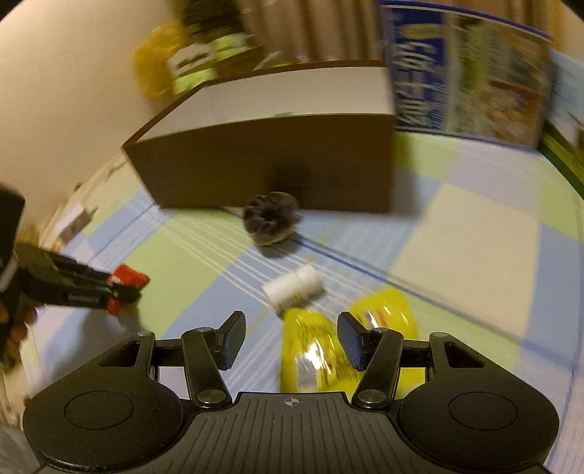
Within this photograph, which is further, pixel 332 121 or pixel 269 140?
pixel 269 140

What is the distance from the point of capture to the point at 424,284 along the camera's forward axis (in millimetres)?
226

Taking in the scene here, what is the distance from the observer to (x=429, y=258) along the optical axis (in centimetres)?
24.1

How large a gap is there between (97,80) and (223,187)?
63.51 inches

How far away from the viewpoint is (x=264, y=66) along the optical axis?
1.04 m

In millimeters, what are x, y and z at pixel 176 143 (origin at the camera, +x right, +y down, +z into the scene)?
(-133, -126, 278)

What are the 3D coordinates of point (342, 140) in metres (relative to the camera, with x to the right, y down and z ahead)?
(0.046, -0.102, 0.232)

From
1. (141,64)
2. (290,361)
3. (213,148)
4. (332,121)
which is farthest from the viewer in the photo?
(141,64)

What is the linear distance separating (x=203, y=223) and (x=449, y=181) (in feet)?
1.07

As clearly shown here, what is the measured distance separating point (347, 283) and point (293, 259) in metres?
0.06

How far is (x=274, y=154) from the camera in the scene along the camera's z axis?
265mm

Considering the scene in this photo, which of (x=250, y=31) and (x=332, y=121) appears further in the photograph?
(x=250, y=31)

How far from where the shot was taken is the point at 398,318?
0.621 feet

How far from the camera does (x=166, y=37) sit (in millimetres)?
1094

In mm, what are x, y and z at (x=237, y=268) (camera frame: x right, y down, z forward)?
(-57, 17, 282)

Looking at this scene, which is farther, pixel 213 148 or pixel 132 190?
pixel 132 190

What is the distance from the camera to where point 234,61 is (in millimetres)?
1035

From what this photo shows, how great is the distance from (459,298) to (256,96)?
1.516 ft

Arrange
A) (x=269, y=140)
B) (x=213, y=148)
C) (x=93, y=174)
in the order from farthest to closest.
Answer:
(x=93, y=174) > (x=213, y=148) > (x=269, y=140)

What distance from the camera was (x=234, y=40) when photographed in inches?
44.25

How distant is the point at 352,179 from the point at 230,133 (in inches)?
5.22

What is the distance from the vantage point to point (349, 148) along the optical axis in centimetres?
23.8

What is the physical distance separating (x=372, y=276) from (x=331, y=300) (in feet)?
0.14
